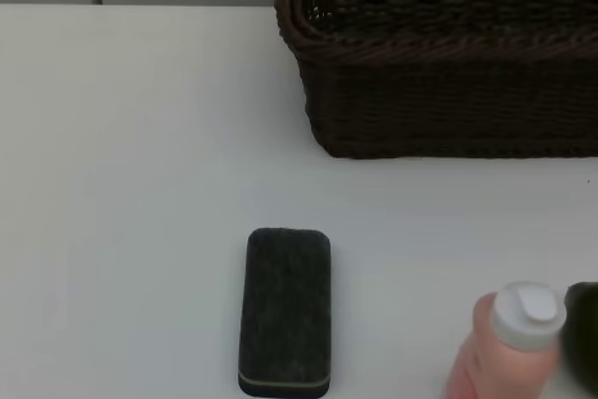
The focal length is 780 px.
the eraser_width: 0.04 m
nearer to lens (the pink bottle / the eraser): The pink bottle
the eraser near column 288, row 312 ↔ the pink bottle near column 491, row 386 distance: 0.11 m
